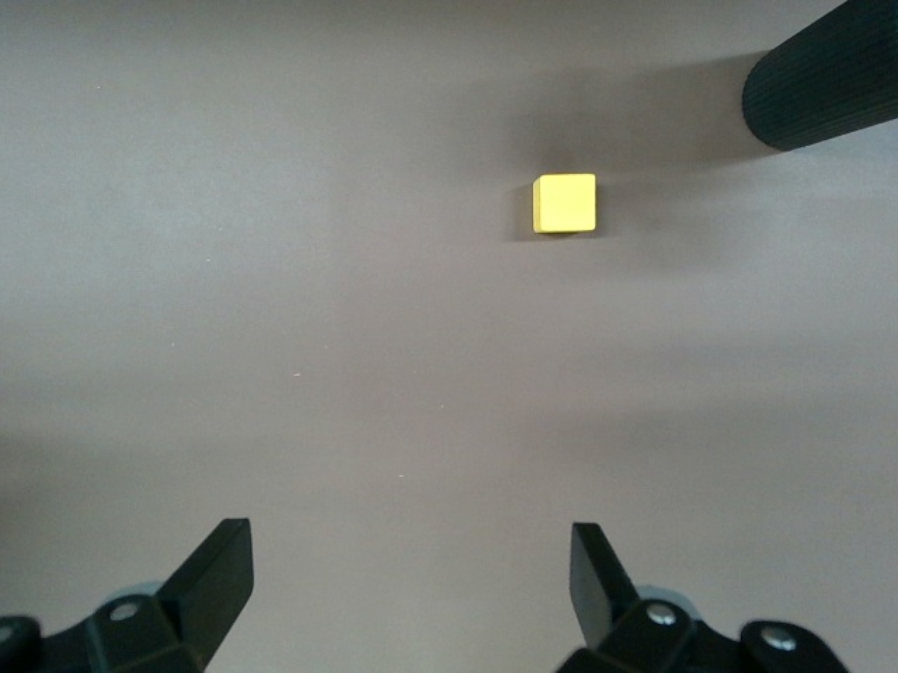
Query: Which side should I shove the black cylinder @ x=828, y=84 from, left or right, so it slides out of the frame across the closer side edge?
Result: left
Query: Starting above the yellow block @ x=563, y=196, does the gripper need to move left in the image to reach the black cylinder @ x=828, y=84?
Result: no
